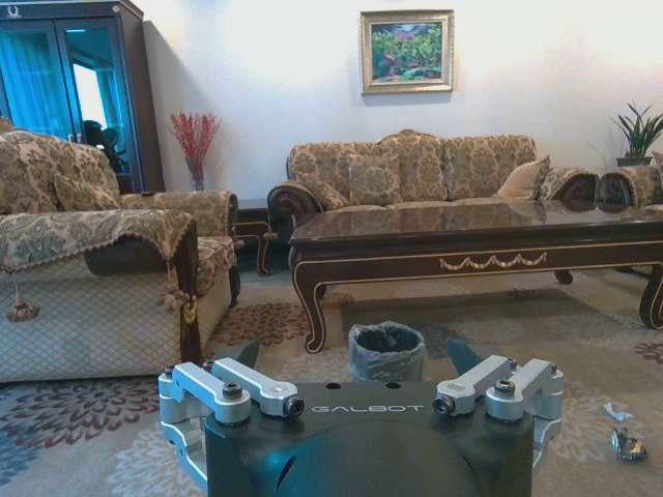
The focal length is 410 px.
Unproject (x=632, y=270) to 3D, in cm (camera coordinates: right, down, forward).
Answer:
(192.4, 10.6, 260.2)

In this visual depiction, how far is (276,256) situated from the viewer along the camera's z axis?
333.3cm

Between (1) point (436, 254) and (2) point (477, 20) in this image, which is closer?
(1) point (436, 254)

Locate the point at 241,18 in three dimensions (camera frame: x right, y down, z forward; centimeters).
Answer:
(-75.9, -196.3, 336.4)

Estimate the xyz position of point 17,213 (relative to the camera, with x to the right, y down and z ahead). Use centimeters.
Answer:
(-115.0, -14.7, 147.1)

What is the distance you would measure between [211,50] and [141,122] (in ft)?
2.811

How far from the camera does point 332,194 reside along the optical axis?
9.662ft

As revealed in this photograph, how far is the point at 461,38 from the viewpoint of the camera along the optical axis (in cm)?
345.0

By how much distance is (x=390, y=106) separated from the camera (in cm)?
355.8

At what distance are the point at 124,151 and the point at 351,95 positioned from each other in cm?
192.6

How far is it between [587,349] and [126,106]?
3.383m

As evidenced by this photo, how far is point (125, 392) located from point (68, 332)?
12.03 inches

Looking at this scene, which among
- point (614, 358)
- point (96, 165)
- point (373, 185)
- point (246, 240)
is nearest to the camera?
point (614, 358)

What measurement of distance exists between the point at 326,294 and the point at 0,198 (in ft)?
5.428

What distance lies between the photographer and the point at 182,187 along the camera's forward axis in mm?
3634

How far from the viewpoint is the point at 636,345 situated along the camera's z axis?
66.27 inches

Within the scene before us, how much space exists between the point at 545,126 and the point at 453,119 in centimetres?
84.1

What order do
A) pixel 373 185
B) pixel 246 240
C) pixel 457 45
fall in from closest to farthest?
1. pixel 246 240
2. pixel 373 185
3. pixel 457 45

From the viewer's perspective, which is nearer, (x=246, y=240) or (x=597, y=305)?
(x=597, y=305)

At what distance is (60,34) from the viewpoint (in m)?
2.981

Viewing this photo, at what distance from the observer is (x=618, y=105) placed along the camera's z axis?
360.8 cm

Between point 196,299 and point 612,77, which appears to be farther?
point 612,77

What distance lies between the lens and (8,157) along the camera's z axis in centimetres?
153.1
